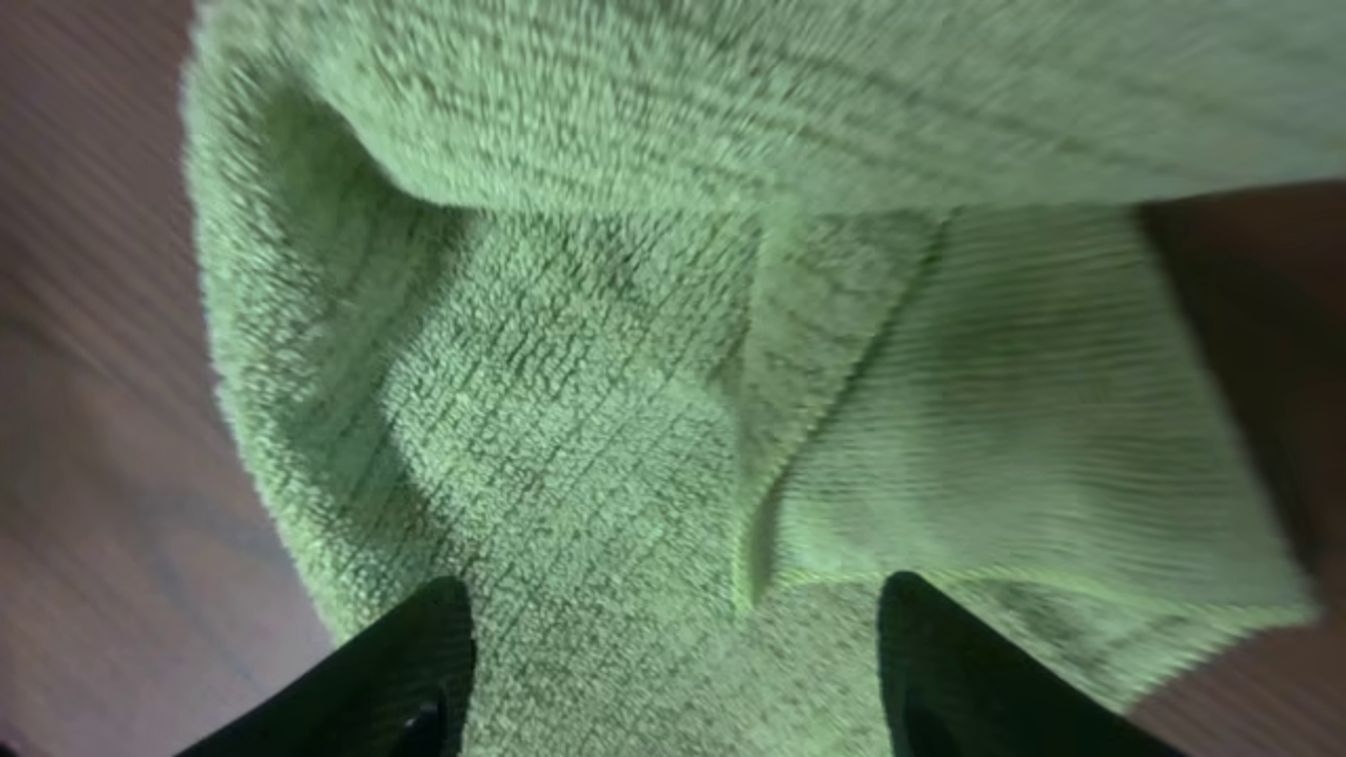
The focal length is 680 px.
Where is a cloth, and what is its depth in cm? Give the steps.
Position in the image: (699, 337)
Endpoints: (221, 377), (1208, 377)
Size in the image = 1208 - 221 = 987 px
True size ≈ 16.6 cm
Distance = focal length · true size / size in the image = 680 · 16.6 / 987 = 11.4 cm
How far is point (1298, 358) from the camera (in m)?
0.111
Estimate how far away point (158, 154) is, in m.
0.166
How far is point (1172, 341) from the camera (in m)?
0.111
